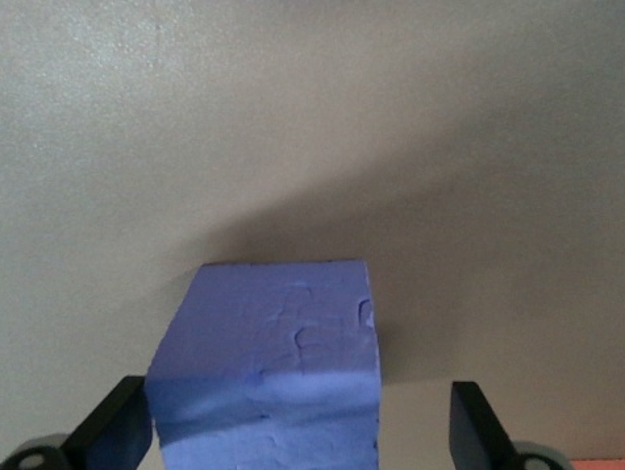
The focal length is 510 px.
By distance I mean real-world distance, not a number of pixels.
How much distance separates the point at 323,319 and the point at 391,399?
78 millimetres

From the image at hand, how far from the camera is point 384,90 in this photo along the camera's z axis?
0.504 ft

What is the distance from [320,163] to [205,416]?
82 millimetres

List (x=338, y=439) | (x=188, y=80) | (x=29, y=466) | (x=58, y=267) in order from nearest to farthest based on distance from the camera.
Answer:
(x=29, y=466) < (x=338, y=439) < (x=188, y=80) < (x=58, y=267)

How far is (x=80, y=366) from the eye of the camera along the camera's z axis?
202 millimetres

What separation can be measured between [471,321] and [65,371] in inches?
6.21

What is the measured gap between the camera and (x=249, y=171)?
166 millimetres

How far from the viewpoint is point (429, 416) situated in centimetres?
21.1

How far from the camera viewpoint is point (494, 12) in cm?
14.3

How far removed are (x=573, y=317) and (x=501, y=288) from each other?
3.2 cm

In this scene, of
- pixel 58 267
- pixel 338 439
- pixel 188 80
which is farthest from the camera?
pixel 58 267

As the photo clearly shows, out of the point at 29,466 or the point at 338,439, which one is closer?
the point at 29,466

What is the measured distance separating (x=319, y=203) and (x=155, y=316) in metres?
0.075

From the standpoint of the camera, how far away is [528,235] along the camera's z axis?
174mm

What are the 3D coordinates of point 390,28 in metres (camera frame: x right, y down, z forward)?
(0.023, -0.060, 0.146)

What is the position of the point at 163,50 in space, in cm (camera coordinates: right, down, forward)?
(-4.4, -5.5, 15.0)

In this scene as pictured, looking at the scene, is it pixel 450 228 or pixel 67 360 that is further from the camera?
pixel 67 360

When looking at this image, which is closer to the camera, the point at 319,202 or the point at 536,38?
the point at 536,38

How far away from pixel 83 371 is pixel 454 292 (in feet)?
0.478

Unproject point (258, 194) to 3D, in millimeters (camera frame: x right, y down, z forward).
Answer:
(-18, -14, 170)

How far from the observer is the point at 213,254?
0.180 meters

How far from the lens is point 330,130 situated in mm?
160

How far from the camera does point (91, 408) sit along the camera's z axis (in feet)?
0.694
